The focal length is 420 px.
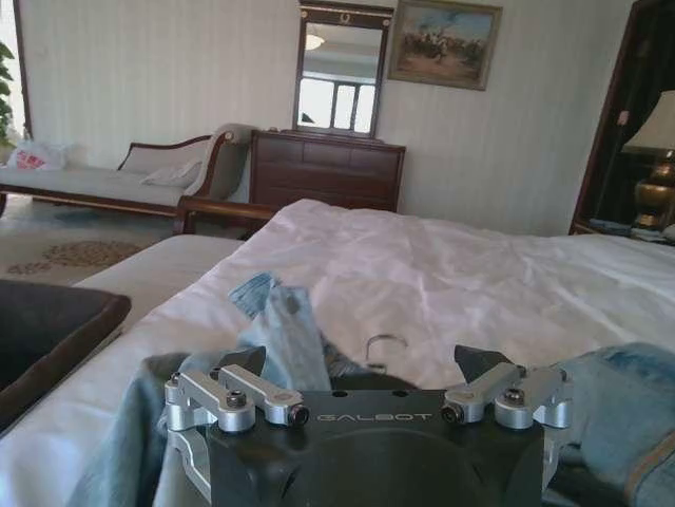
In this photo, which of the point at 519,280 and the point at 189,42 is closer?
the point at 519,280

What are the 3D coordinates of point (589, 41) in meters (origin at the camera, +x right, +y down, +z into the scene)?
(1.907, -1.657, 3.146)

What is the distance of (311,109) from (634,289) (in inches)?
112.13

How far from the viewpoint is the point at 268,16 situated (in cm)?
323.2

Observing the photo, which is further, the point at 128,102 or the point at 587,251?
the point at 128,102

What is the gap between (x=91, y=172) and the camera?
10.659ft

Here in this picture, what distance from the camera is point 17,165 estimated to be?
302.0cm

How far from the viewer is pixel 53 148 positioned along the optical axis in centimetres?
321.6

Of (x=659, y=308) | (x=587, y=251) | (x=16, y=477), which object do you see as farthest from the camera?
(x=587, y=251)

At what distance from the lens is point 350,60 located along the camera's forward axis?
10.690 feet

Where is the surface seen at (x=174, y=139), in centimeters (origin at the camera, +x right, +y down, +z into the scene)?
(-140.7, -101.5, 353.3)

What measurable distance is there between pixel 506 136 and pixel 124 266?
308.2 centimetres

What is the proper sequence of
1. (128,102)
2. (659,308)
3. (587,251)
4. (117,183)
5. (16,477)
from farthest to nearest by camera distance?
1. (128,102)
2. (117,183)
3. (587,251)
4. (659,308)
5. (16,477)

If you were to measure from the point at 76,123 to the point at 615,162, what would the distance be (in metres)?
4.430

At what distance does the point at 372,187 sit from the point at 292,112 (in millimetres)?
982

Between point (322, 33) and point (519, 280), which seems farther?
point (322, 33)

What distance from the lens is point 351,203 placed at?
3129 mm

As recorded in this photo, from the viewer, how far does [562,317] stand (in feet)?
2.660

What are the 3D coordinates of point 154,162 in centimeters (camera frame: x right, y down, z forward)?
(-155.0, -81.0, 346.7)

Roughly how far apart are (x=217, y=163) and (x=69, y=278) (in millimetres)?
1195

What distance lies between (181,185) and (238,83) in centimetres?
102.9

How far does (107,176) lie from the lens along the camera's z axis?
3.159 meters

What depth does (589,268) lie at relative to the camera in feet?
4.104
